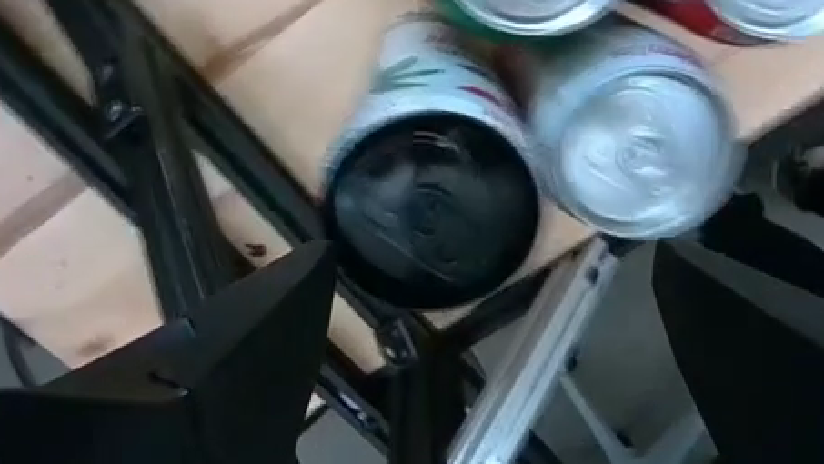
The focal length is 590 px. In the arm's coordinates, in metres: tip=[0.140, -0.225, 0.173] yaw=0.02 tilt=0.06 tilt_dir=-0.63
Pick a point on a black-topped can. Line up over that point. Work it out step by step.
Black-topped can: pixel (433, 206)
Where the gripper would land: (481, 189)
Error right in the picture ≈ -0.012 m
Error up in the picture ≈ -0.004 m
Picture right, in the arm's axes = (cos(yaw), sin(yaw)) = (cos(0.02), sin(0.02)) = (1.000, 0.020)
Picture up, in the arm's axes = (-sin(yaw), cos(yaw)) = (-0.020, 1.000)
Move = error right * picture right + error up * picture up = -0.012 * (1.000, 0.020) + (-0.004) * (-0.020, 1.000) = (-0.012, -0.004) m
New position = tip + move = (0.140, -0.225) + (-0.012, -0.004) = (0.128, -0.229) m
Distance to move = sqrt((-0.012)^2 + (-0.004)^2) = 0.013 m
Lined up already (within 0.02 m)? 0.013 < 0.02, so yes
